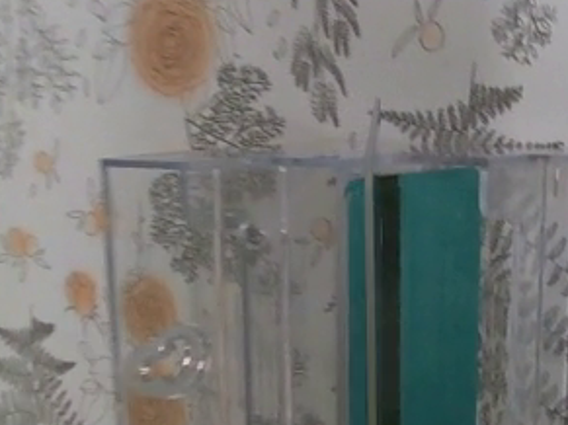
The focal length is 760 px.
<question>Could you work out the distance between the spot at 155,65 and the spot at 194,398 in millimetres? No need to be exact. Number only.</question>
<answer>129</answer>
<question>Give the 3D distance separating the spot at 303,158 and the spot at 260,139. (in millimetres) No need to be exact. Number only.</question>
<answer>19</answer>
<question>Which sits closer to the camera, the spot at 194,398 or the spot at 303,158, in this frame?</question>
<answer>spot at 303,158</answer>
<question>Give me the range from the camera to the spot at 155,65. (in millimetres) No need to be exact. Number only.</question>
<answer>291</answer>
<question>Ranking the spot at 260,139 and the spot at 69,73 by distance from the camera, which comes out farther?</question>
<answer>spot at 69,73</answer>
